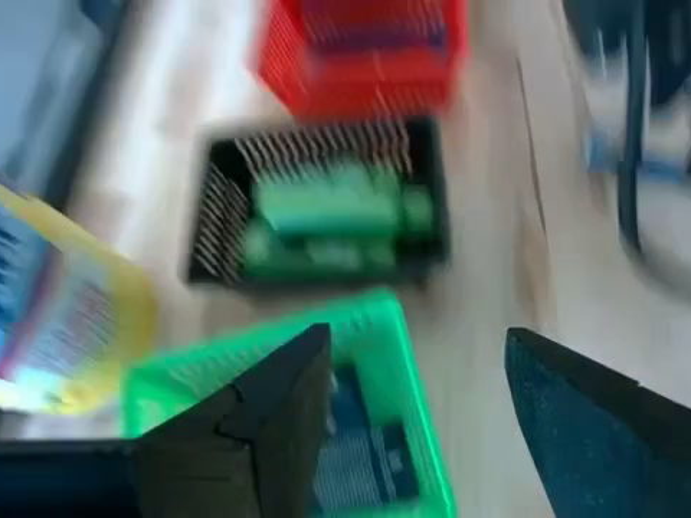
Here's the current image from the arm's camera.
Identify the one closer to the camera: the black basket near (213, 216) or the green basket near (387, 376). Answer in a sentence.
That would be the green basket.
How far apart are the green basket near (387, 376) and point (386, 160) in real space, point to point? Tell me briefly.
Somewhere around 15.2 centimeters.
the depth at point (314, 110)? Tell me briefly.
Roughly 37.2 centimeters from the viewpoint.
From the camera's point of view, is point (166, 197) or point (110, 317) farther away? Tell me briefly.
point (166, 197)
